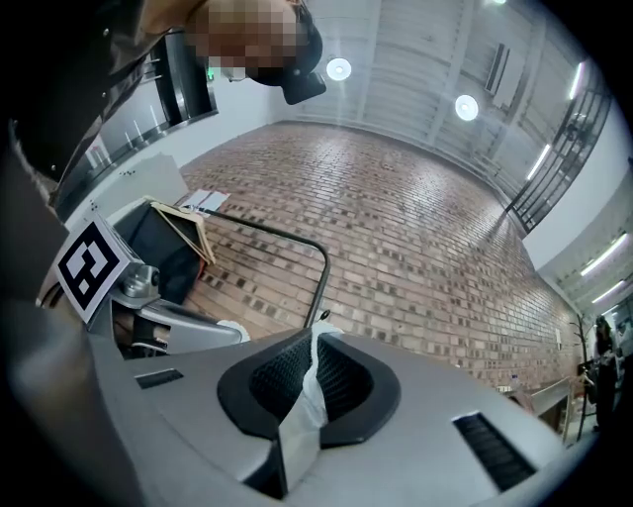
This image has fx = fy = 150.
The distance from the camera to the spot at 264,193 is 113.8 cm.
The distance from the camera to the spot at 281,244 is 86.1 cm.
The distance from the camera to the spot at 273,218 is 97.8 cm.
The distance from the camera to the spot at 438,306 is 68.5 cm.
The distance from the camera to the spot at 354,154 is 175.8 cm.
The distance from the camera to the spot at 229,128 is 202.7 cm.
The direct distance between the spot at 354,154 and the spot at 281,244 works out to 169.2 cm.
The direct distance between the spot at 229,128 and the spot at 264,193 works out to 230.4 cm.
